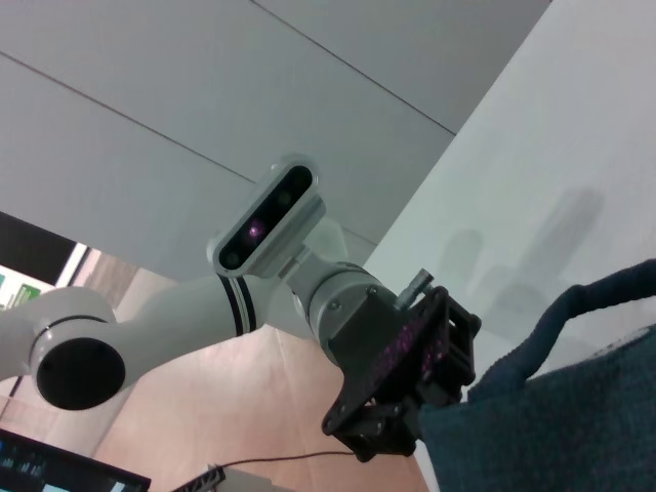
Operator: Camera distance of the point at x=48, y=171, in metres? Format: JSON
Robot: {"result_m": 1.5}
Operator: I'm trying to tell which is farther from the camera, the point at x=191, y=374 or the point at x=390, y=111. Format: JSON
Robot: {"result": "point at x=191, y=374"}
Operator: From where the camera stands, is the point at x=578, y=104 or the point at x=496, y=26 closer? Format: JSON
Robot: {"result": "point at x=578, y=104"}
Operator: the depth at the point at x=10, y=419, in metres? Format: JSON
Robot: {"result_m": 4.0}
Operator: How far does the point at x=56, y=163 lie from the point of view of this shot, in metres? Format: JSON
Robot: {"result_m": 1.5}
Operator: How far do you reckon the point at x=578, y=104 is from the point at x=48, y=171, in metres? Format: JSON
Robot: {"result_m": 1.3}
